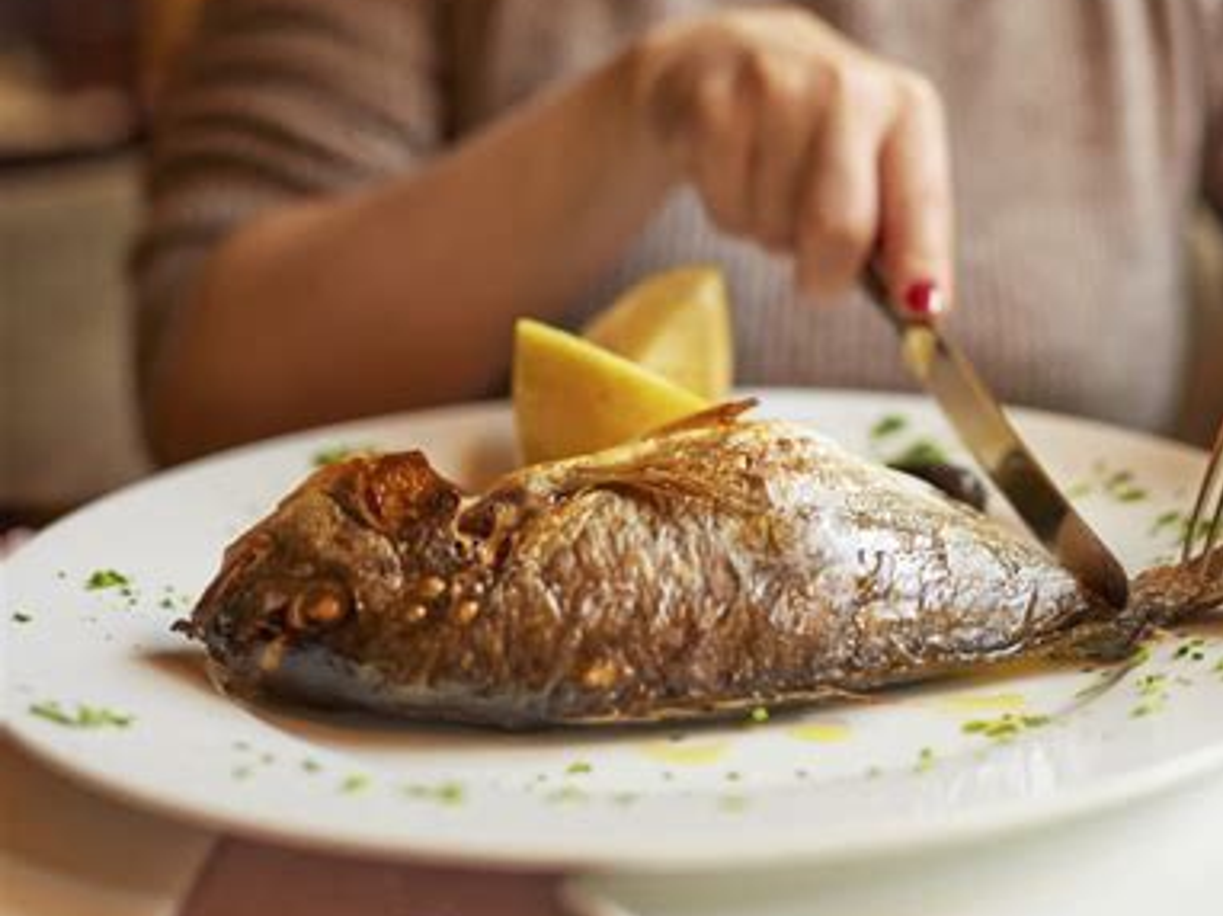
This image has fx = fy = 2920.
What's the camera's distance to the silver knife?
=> 72.3 cm
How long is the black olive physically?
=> 2.2 cm
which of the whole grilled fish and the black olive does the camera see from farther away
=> the black olive
